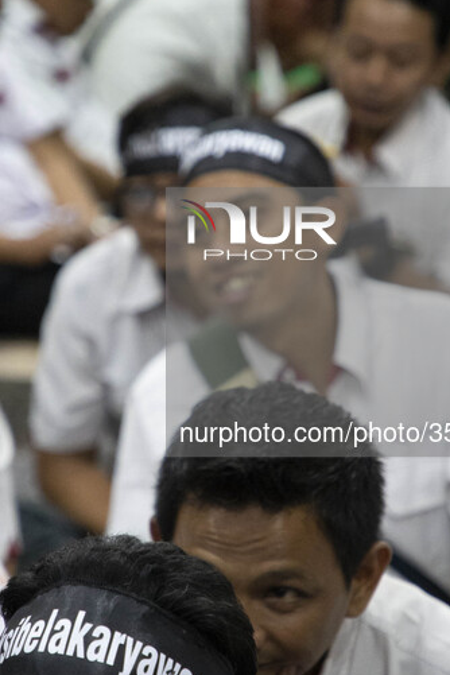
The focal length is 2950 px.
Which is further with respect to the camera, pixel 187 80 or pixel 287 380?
pixel 187 80

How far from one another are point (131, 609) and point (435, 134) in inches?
171

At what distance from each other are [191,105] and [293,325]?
253 cm

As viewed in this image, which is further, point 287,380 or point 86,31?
point 86,31

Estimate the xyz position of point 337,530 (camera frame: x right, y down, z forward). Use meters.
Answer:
(0.10, 0.18, 2.73)

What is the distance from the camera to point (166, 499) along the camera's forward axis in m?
2.81

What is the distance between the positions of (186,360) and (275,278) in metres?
0.13

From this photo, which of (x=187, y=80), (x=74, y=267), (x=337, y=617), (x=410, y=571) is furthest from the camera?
(x=187, y=80)

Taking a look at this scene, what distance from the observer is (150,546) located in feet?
7.49

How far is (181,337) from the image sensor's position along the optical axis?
306 cm

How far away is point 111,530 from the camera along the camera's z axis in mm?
3826

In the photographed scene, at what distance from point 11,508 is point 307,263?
1.43m

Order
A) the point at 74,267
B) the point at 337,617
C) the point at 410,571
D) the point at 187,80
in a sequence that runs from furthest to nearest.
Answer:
1. the point at 187,80
2. the point at 74,267
3. the point at 410,571
4. the point at 337,617

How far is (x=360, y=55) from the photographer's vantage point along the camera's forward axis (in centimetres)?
626

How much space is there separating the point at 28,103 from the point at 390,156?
233 cm

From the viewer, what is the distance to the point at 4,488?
4.23m

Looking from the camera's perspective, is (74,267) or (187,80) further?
(187,80)

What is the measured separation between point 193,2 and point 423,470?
6.23m

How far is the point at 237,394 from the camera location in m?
2.77

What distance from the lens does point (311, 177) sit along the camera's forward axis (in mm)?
3707

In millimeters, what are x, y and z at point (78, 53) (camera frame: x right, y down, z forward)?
(-474, -922, 9566)

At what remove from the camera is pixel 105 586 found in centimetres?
220

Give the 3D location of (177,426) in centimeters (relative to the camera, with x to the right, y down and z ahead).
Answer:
(-5, 9, 291)
